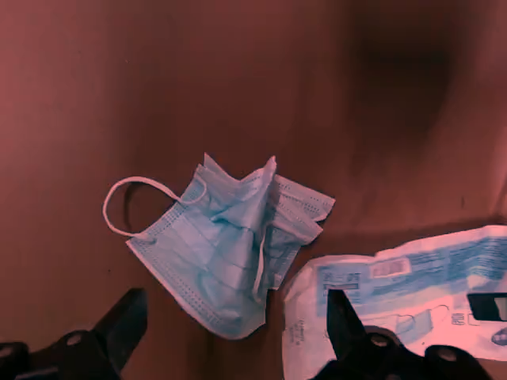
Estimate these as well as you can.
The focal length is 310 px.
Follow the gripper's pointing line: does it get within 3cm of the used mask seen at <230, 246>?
Yes
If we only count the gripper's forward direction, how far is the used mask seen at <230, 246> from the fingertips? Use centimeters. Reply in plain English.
3.2cm more.
